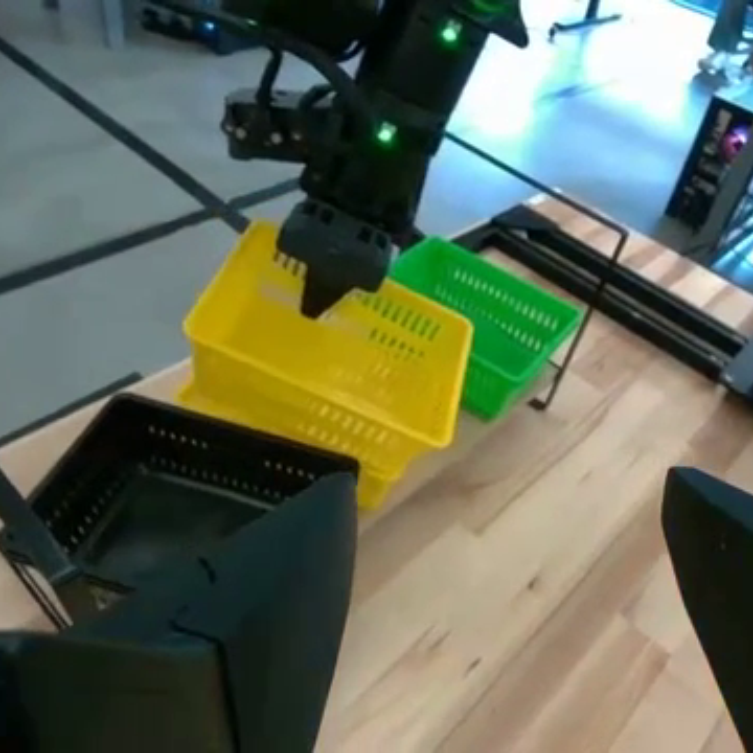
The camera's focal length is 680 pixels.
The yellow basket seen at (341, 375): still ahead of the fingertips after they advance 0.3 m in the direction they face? Yes
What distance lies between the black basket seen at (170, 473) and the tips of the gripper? 0.378 m
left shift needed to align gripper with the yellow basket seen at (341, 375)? Yes
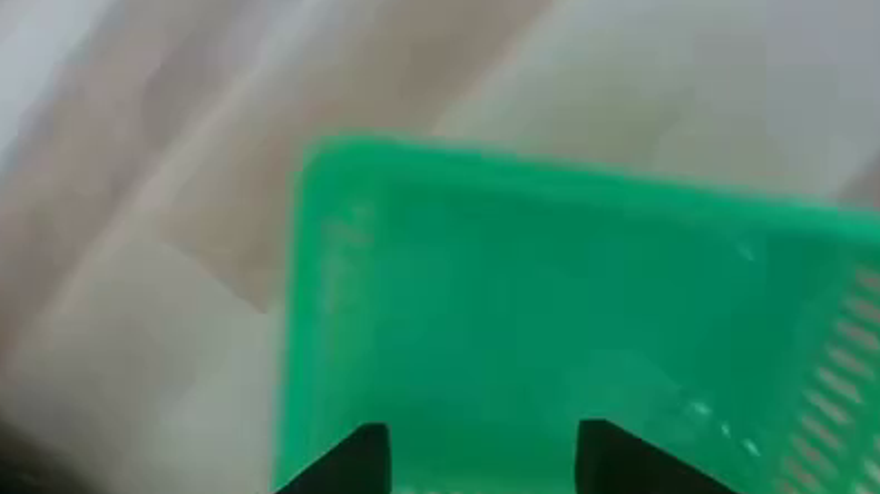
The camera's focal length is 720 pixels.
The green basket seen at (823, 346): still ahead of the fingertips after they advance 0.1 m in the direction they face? No
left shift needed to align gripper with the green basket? No
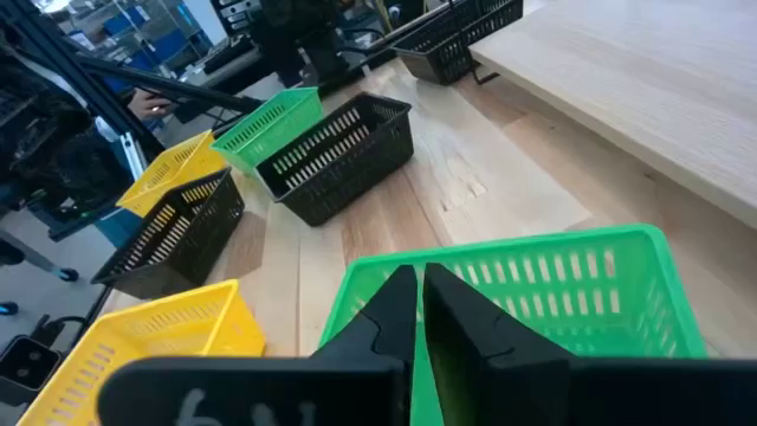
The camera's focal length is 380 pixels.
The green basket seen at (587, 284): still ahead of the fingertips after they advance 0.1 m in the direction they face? No
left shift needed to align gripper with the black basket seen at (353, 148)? Yes
